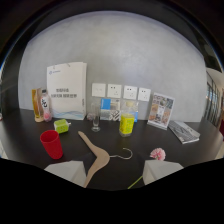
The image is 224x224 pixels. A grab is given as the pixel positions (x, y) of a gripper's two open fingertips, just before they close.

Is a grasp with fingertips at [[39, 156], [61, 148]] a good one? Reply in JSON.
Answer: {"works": false, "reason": "slips"}

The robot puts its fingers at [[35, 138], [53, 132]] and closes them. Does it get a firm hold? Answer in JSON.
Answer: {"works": false, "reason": "misses"}

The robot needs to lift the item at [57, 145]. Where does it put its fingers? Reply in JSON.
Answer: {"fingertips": [[41, 146], [62, 138]]}

